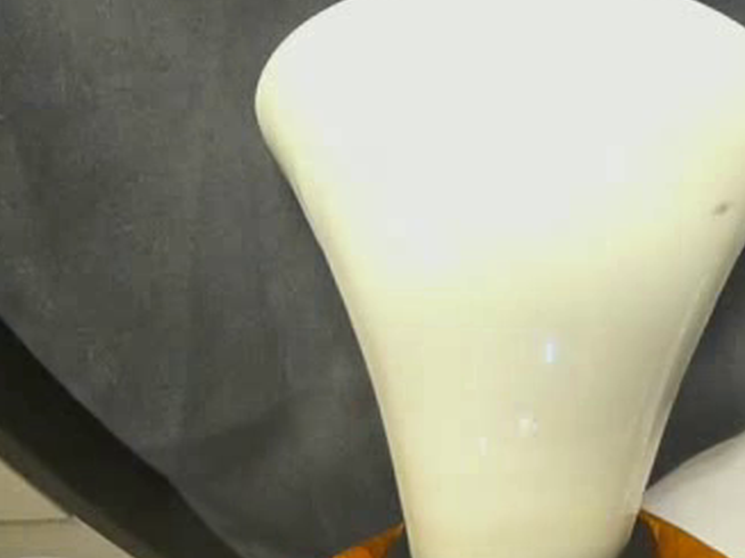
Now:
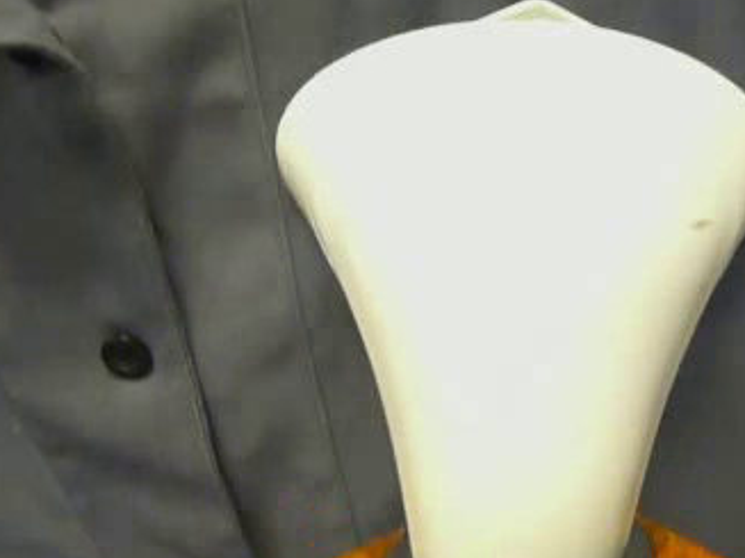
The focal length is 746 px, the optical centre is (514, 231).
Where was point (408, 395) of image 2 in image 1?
moved
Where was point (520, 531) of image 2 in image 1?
moved
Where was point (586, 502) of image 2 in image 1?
moved
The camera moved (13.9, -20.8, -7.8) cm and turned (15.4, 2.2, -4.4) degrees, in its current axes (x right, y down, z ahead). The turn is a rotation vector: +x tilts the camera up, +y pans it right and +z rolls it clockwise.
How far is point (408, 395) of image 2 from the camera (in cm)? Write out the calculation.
In image 1: it moved, so can't triangulate
Estimated depth ≈ 12.7 cm
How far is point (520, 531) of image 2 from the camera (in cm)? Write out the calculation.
In image 1: it moved, so can't triangulate
Estimated depth ≈ 11.7 cm
